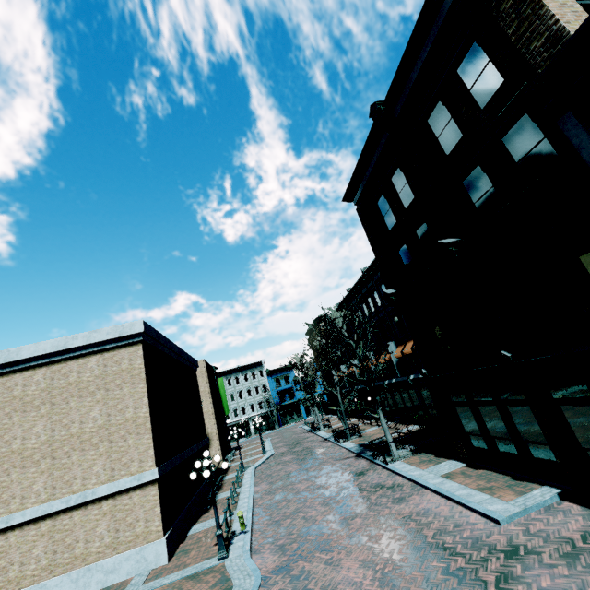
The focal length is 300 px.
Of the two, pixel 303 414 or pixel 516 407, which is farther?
pixel 303 414

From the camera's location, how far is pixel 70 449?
13.0 m

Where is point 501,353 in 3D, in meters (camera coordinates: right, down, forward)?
(6.67, 1.90, 9.55)

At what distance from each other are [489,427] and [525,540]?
456 cm

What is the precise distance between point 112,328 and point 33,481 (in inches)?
272

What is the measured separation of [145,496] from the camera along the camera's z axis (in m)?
12.8

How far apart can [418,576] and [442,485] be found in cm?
511

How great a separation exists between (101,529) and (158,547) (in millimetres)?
2449

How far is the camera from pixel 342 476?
55.4 feet

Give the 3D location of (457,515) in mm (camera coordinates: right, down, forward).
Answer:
(5214, 7075, 9453)

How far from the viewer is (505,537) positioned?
306 inches

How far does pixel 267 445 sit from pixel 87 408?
27.8 m

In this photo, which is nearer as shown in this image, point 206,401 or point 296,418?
point 206,401

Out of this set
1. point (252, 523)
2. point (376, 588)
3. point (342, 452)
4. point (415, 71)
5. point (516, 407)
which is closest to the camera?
point (376, 588)

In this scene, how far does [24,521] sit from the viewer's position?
473 inches

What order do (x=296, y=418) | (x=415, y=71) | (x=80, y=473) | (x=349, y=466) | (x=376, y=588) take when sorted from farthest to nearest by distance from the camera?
(x=296, y=418) > (x=349, y=466) > (x=80, y=473) > (x=415, y=71) > (x=376, y=588)

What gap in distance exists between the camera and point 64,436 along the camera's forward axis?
13188 mm

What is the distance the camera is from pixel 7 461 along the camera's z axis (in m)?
12.6

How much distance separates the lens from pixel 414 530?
30.7 feet

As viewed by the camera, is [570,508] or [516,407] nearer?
[570,508]

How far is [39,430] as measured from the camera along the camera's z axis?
1316cm

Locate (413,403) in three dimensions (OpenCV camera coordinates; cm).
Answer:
(1000, 914, 2489)

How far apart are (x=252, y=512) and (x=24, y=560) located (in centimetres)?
913
